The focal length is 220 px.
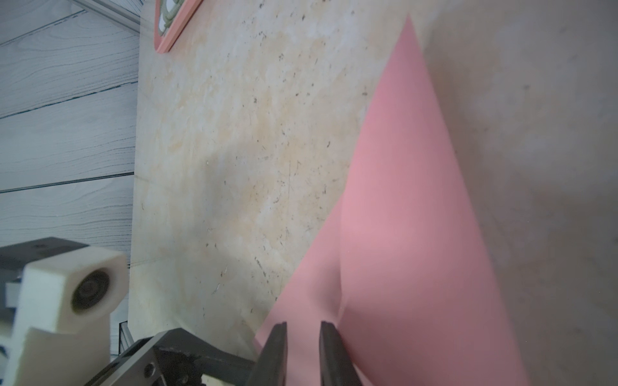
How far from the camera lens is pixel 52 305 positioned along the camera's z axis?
0.087 metres

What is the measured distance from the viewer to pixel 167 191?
314 mm

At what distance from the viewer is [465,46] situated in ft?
0.234

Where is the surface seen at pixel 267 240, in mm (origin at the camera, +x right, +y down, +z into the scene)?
(-24, 22, 143)

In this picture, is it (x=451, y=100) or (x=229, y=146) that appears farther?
(x=229, y=146)

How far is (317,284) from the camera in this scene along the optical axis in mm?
110

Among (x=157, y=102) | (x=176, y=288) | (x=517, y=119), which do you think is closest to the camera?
(x=517, y=119)

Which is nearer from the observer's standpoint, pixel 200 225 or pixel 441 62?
pixel 441 62

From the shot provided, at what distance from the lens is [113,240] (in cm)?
51.8

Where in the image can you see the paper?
(401, 200)

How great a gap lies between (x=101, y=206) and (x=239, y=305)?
55.2 cm

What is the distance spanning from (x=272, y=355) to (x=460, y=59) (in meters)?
0.112

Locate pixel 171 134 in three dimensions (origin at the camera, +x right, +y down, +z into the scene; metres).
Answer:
(-0.189, -0.093, 0.307)

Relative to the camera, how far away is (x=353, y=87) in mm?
101

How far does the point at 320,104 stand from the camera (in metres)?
0.115

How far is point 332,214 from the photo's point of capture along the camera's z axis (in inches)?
4.12

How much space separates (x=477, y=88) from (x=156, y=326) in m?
0.434

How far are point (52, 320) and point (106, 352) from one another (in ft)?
0.162
